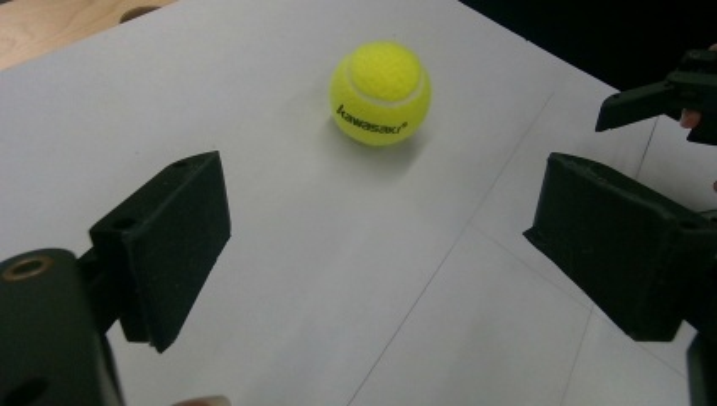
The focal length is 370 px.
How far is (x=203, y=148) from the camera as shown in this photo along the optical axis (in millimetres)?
237

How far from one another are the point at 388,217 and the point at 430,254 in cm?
3.5

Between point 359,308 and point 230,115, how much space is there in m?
0.158

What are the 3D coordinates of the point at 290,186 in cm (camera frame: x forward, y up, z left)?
(23.4, 1.0, 4.4)

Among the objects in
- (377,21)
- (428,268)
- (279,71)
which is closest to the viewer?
(428,268)

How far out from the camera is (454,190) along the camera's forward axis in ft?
0.854

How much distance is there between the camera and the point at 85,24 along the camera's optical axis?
308 mm

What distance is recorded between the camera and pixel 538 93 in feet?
1.118

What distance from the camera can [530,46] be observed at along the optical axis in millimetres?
383

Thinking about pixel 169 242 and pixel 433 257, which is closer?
pixel 169 242

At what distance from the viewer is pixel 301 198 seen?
231 mm

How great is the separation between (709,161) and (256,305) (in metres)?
0.408

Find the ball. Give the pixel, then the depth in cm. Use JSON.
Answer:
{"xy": [381, 82], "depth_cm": 21.6}

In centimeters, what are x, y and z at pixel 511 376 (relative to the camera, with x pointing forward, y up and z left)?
(19.9, -9.4, -8.3)

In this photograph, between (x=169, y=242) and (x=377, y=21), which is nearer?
(x=169, y=242)

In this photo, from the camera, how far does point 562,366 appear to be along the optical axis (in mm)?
207

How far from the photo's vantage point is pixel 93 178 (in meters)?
0.211

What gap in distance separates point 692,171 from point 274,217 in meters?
0.359
